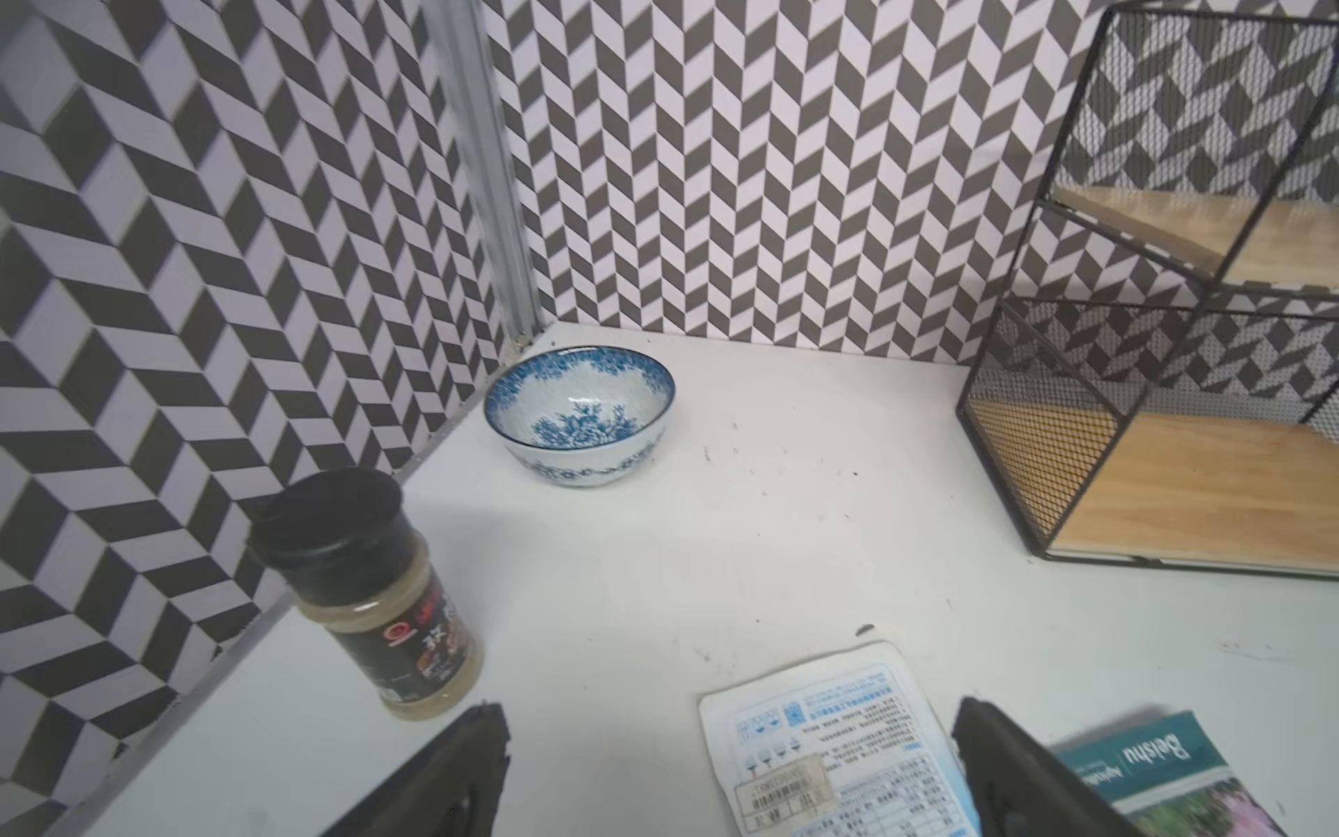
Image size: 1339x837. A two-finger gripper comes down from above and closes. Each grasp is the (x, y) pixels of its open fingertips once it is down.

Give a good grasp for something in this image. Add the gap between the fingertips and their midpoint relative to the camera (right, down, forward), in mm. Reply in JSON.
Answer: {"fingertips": [[259, 632], [450, 518]], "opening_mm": 66, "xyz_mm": [-127, 45, 177]}

